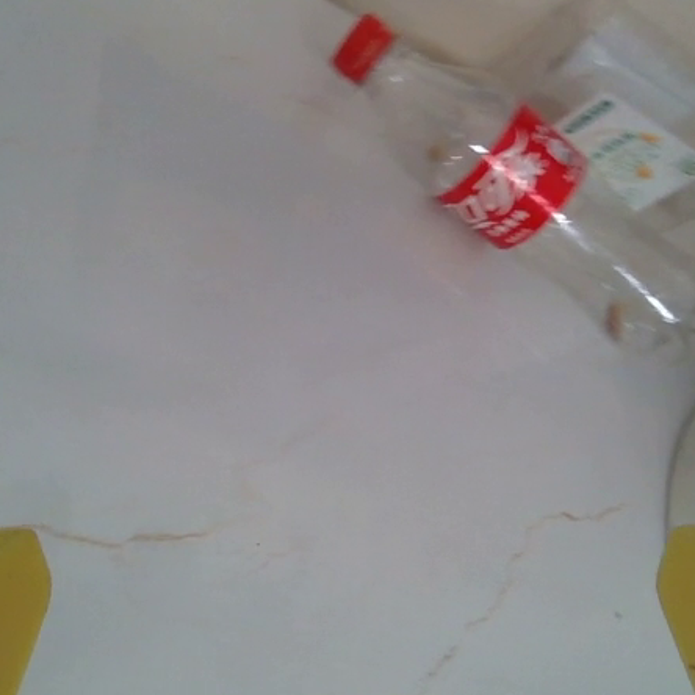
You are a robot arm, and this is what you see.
(1) Quick one: gripper-relative move to the white-labelled bottle at 633,135, all three components?
Solution: Shift 14.8 centimetres right, 2.5 centimetres up and 26.3 centimetres forward.
(2) Need depth of the red-labelled bottle at 514,177 from the camera.
Solution: Roughly 28.2 centimetres from the viewpoint.
(3) left or right to line up w/ the red-labelled bottle at 514,177?
Solution: Looks like right.
